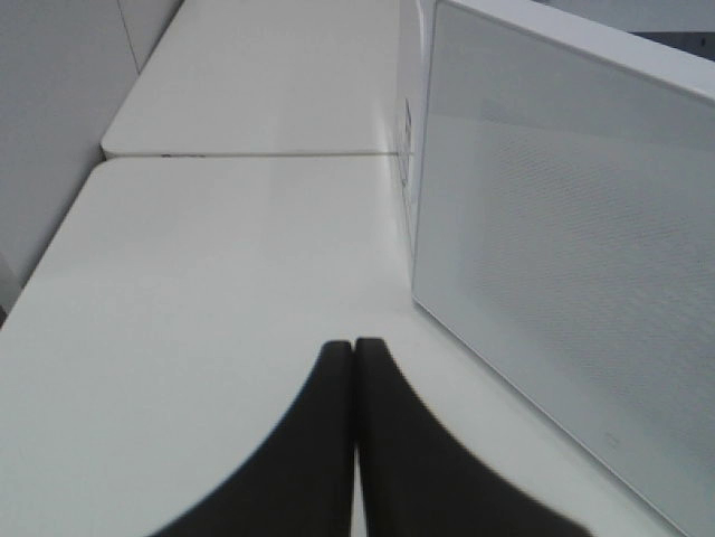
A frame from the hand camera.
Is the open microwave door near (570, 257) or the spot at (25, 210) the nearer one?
open microwave door near (570, 257)
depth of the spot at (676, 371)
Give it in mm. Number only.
275
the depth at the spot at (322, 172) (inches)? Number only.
24.0
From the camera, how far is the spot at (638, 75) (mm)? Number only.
227
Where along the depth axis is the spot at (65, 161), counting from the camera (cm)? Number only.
57.9
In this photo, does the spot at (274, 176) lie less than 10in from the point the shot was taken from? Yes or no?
no
